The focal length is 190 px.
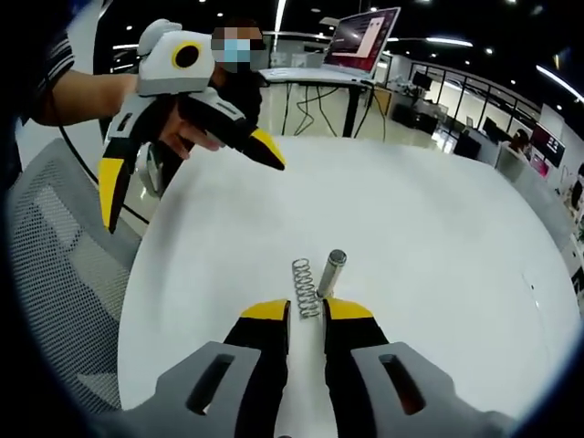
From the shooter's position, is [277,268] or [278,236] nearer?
[277,268]

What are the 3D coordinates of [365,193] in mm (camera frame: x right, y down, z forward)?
(96, -34, 266)

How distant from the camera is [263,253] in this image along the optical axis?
0.182 m

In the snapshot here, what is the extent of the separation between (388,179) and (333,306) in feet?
0.907

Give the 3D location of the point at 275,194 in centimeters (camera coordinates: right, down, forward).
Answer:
(-3.1, -3.0, 25.0)

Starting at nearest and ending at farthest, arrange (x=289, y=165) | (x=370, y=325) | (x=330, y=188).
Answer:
1. (x=370, y=325)
2. (x=330, y=188)
3. (x=289, y=165)

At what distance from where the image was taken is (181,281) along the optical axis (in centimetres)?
14.9

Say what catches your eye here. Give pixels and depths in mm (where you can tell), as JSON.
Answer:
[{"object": "mesh chair", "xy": [64, 275]}, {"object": "spring", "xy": [303, 287], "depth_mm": 155}, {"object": "pin", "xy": [330, 270], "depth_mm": 120}]

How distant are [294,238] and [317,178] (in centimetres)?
12.3

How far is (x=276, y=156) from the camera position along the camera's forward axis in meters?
0.177

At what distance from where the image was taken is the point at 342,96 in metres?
3.738

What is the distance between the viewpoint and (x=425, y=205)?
0.260 m

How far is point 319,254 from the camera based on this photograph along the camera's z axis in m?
0.186

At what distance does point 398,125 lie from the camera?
345.2 cm

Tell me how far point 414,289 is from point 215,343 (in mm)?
177

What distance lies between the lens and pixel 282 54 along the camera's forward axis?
3543mm

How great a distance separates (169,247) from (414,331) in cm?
25.5
